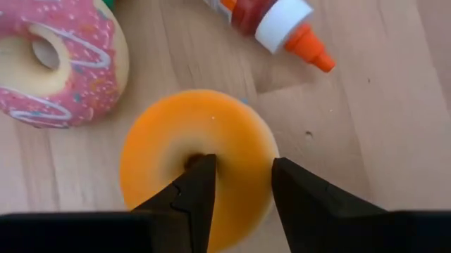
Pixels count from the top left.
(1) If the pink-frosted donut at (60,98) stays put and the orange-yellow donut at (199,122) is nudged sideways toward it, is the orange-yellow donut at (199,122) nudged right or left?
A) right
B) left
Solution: B
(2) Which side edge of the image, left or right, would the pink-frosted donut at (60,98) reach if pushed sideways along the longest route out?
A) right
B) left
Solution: A
